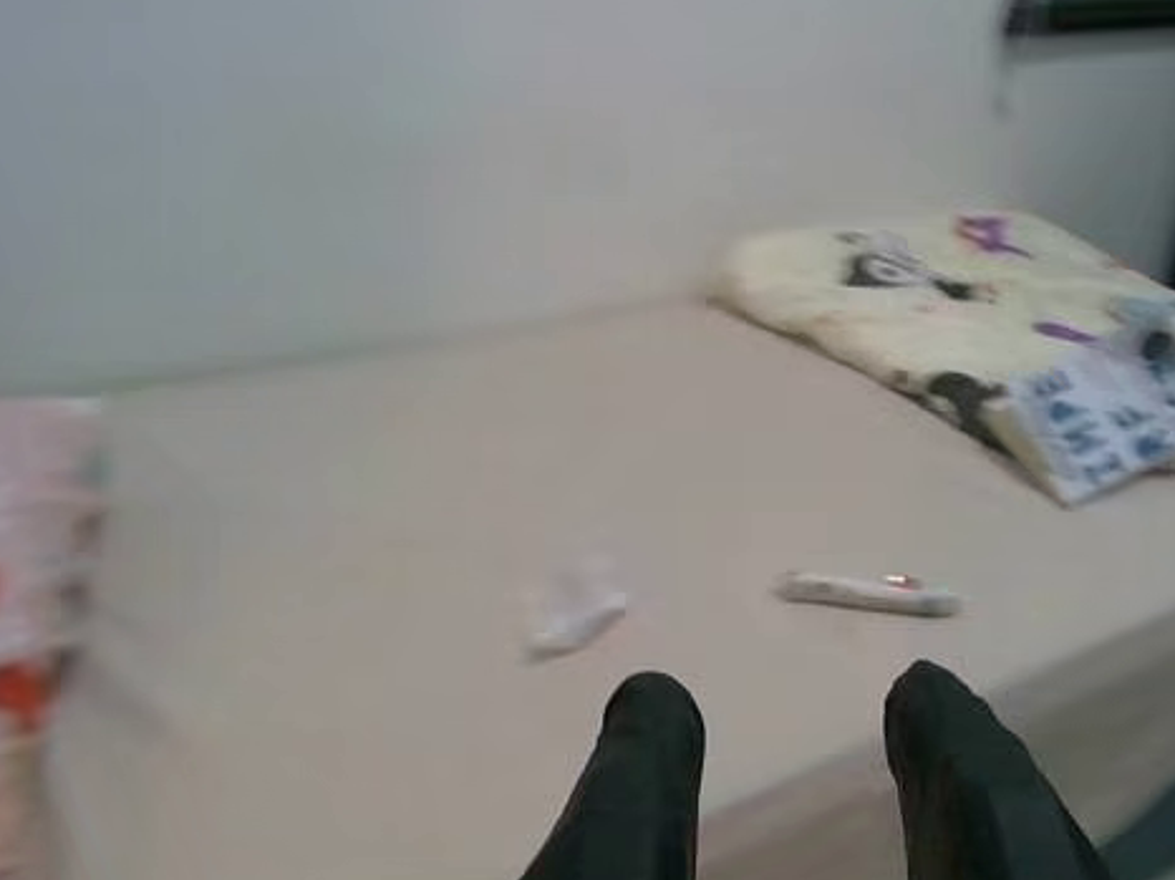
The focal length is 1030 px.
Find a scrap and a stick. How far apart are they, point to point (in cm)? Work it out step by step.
Scrap: pixel (576, 608), depth ≈ 85.7 cm
Stick: pixel (871, 593), depth ≈ 88.4 cm
Difference in the image plane ≈ 24.9 cm
Depth difference = 88.4 - 85.7 = 2.7 cm
Straight-line distance = √(difference in the image plane² + depth difference²) = √(24.9² + 2.7²) = 25.0 cm
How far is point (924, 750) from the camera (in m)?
0.09
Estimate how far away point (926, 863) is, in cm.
8.6
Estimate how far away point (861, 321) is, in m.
1.30
